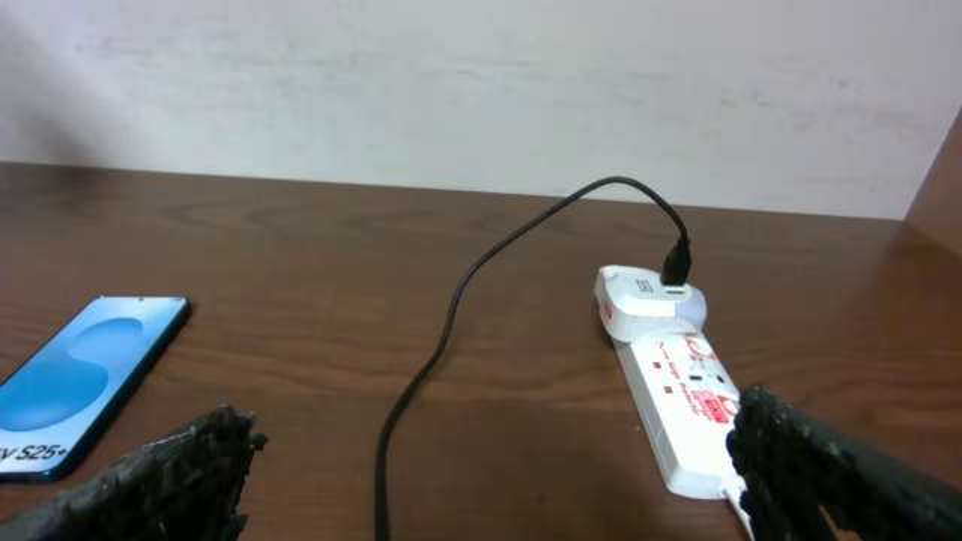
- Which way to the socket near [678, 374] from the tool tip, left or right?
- right
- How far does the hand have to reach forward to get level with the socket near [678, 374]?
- 186mm
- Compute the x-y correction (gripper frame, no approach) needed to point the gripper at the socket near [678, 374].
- right by 129mm; down by 122mm
